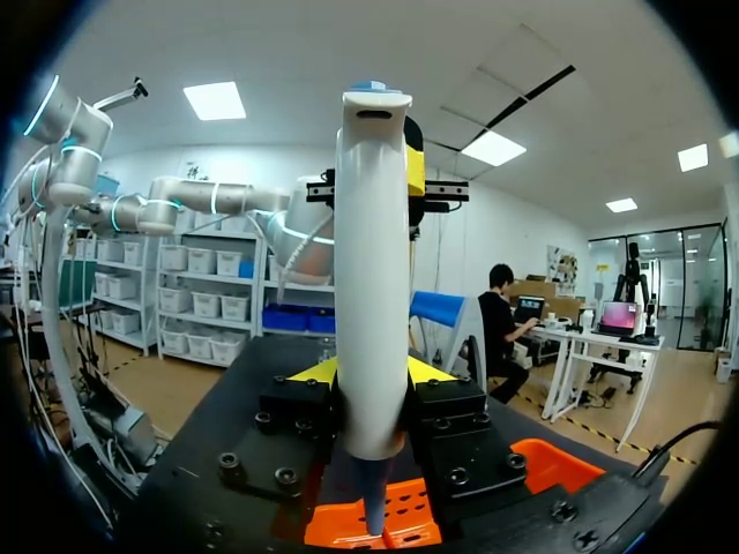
Say the depth of the spot at [268, 102]. Report lengths in meters. -> 1.77 m
Depth of the spot at [446, 241] from the viewer? Report lengths in meters. -> 3.11 m
Distance of the spot at [231, 162] from the lens? Report lengths in meters. -> 2.43 m
Which is further off, the spot at [243, 229] or the spot at [417, 296]? -> the spot at [243, 229]
